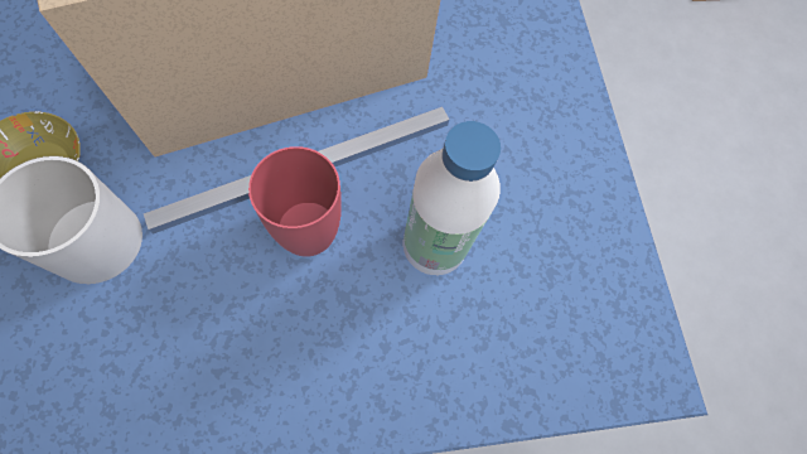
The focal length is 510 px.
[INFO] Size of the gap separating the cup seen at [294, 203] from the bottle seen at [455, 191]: 4.8cm
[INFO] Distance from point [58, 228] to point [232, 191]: 13.5cm
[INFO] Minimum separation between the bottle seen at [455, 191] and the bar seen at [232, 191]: 7.1cm
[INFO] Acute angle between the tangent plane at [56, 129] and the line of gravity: 42°
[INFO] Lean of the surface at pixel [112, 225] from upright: 1°
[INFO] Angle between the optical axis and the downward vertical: 21°
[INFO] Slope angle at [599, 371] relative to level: 0°
